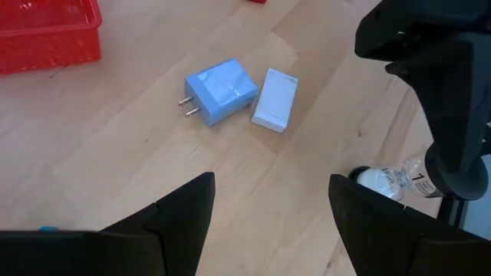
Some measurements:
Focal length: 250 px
The pale-blue plug adapter at (220,90) has a depth from the camera of 23 cm.
The segment joining the pale-blue plug adapter at (220,90) and the white rectangle at (274,100) has a length of 6 cm.
The estimated width of the pale-blue plug adapter at (220,90) is 6 cm.
The white rectangle at (274,100) sits 26 cm from the camera.
